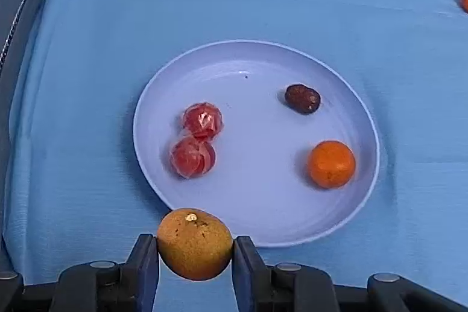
(1) Check this for me: is the red fruit at pixel [192, 157] narrower than 0.5in?
[1] No
[2] Yes
Solution: [1] No
(2) Can you tell me if the orange at pixel [332, 160] is right or left of the red fruit at pixel [192, 157] in this shot?
[1] left
[2] right
Solution: [2] right
(3) To get to the red fruit at pixel [192, 157], which way along the depth axis does the speckled yellow-brown fruit at pixel [195, 241] move, closer to the camera or farther from it?
[1] farther
[2] closer
Solution: [1] farther
(4) Relative to the orange at pixel [332, 160], is the plate at pixel [259, 190] on the left or the right in the image?
[1] right
[2] left
Solution: [2] left
(5) To get the orange at pixel [332, 160] over to the speckled yellow-brown fruit at pixel [195, 241], would it have to move closer to the camera or farther from the camera?
[1] closer
[2] farther
Solution: [1] closer
(6) Across the image, toward the speckled yellow-brown fruit at pixel [195, 241], which way does the orange at pixel [332, 160] need to go? Left or right?
[1] right
[2] left
Solution: [2] left
(7) If the robot picked up the speckled yellow-brown fruit at pixel [195, 241], which way would it have to carry it in the image to reach the red fruit at pixel [192, 157], down or up?
[1] down
[2] up
Solution: [2] up
(8) To get to the orange at pixel [332, 160], does the speckled yellow-brown fruit at pixel [195, 241] need to travel up or down in the frame?
[1] down
[2] up
Solution: [2] up
